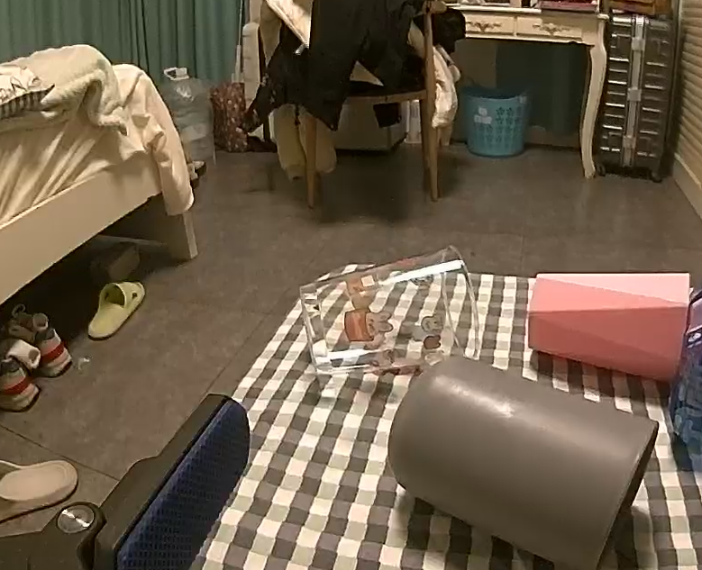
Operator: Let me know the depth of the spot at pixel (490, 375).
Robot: Roughly 23 centimetres.
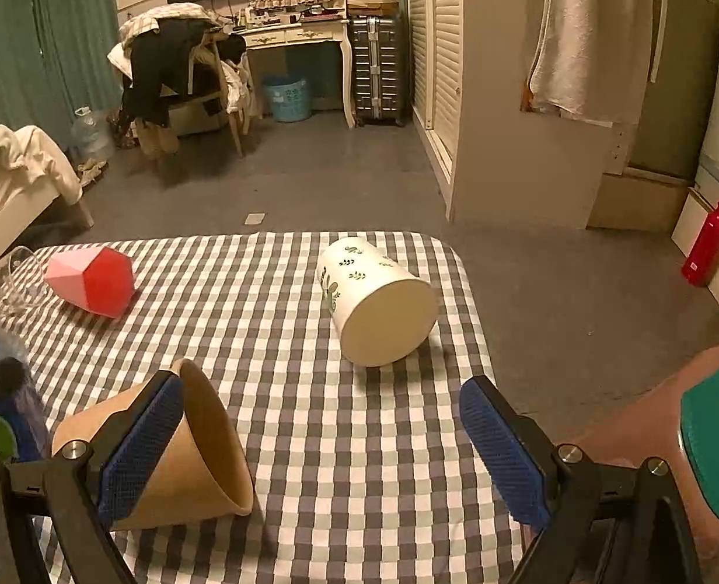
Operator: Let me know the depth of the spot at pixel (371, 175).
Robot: Roughly 162 centimetres.
